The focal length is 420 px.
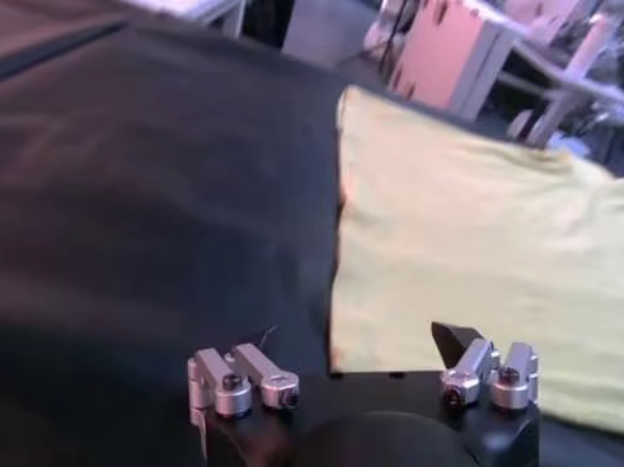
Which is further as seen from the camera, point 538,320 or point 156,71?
point 156,71

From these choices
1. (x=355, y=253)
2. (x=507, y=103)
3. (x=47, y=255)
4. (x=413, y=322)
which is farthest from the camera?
(x=507, y=103)

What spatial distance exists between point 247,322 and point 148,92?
12.07 inches

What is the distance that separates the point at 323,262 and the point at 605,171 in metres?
0.602

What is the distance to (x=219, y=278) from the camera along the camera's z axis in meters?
0.284

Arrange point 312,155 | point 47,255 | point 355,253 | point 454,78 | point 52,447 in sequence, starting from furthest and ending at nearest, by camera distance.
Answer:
point 454,78 → point 312,155 → point 355,253 → point 47,255 → point 52,447

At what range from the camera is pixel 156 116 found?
41.8 cm

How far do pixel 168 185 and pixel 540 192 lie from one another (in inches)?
18.15

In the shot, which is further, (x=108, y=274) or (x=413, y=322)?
(x=413, y=322)

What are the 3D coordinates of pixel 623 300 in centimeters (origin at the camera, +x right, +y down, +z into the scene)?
(31.2, 6.7, 39.4)

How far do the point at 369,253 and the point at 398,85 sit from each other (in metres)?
1.660

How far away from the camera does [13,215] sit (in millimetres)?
277

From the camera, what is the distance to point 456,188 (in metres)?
0.475

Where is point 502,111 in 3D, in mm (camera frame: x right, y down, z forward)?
(1738, -1116, 3677)

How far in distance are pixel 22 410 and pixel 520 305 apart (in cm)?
34.6

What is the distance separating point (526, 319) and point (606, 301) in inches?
4.68

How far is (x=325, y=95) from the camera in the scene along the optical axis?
57.5cm

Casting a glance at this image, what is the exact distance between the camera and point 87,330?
231mm

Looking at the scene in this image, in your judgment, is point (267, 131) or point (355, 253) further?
point (267, 131)

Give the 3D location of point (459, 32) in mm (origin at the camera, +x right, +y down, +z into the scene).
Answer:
(461, -628, 1269)

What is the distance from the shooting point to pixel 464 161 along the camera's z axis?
0.537m

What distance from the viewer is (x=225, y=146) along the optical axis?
1.348 ft

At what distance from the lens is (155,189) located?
0.335 m
